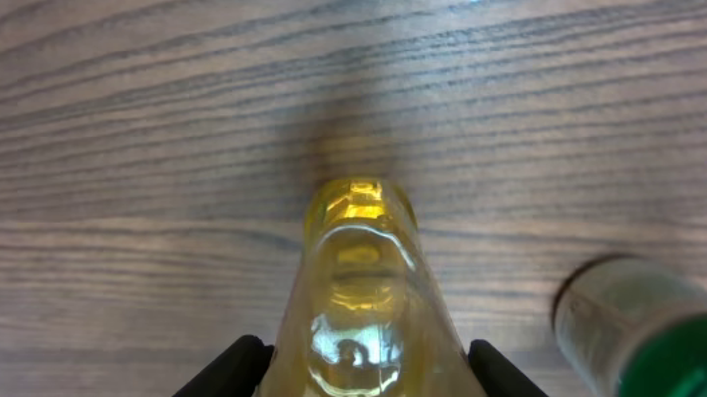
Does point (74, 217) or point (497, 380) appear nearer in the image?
point (497, 380)

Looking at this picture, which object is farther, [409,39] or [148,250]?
[148,250]

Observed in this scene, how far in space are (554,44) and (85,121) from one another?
0.220m

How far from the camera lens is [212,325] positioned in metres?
0.231

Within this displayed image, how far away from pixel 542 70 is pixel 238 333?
200mm

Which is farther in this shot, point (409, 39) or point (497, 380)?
point (409, 39)

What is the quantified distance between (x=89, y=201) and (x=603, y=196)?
0.829 feet

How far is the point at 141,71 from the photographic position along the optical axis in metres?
0.202

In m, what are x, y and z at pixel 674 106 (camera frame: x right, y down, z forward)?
(0.149, -0.043, 0.198)

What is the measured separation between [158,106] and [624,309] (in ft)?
0.751

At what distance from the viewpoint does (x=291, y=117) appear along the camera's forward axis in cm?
20.5

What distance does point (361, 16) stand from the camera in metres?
0.194

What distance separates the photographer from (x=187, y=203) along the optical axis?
0.216 m

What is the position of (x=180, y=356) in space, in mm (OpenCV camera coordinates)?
(-94, 86, 236)

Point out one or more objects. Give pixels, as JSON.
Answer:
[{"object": "yellow bottle", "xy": [358, 260]}]

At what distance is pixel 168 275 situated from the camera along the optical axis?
0.225 m

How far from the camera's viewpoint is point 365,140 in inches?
8.12

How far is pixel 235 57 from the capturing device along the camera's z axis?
0.654 feet
